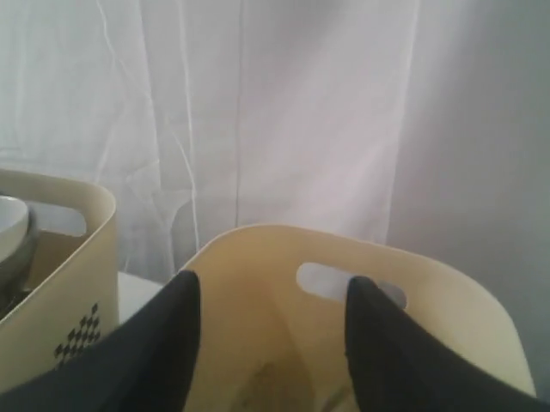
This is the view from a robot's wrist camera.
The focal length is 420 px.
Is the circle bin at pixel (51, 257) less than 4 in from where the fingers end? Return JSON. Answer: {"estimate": false}
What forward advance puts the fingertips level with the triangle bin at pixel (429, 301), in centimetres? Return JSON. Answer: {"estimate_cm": 12.9}
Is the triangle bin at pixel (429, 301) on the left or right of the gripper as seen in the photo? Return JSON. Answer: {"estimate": "right"}
